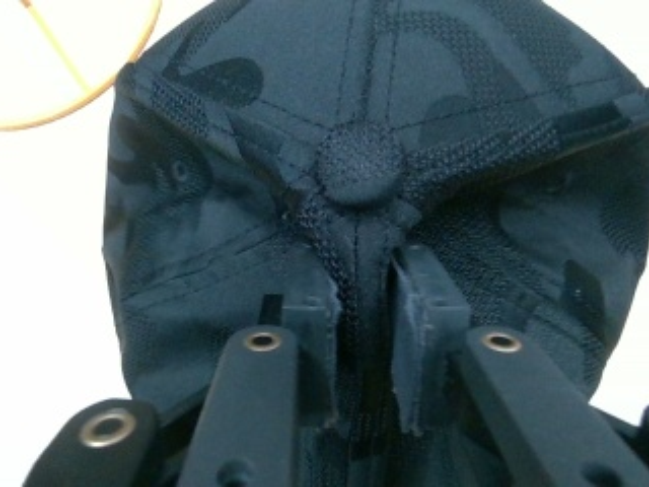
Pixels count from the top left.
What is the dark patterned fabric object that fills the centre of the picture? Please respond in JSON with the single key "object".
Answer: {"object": "cap"}
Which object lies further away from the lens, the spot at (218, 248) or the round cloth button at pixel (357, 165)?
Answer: The spot at (218, 248).
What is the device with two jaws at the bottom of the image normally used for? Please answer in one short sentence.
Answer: It is normally used for grasping and holding objects.
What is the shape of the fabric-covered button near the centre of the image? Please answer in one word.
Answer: Round
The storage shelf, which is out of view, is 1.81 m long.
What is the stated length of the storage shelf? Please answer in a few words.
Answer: 1.81 m long
